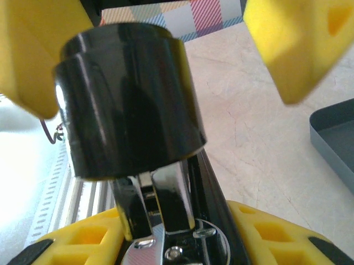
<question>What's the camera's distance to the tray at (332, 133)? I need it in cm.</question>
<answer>I'd say 31.9 cm.</answer>
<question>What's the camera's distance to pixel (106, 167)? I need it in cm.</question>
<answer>I'd say 5.0 cm.</answer>
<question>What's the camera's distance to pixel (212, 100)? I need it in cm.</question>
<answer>I'd say 45.0 cm.</answer>
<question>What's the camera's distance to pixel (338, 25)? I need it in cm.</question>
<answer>I'd say 4.5 cm.</answer>
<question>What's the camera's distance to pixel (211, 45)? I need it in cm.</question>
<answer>I'd say 59.3 cm.</answer>
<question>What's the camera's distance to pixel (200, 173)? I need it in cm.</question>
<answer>I'd say 7.7 cm.</answer>
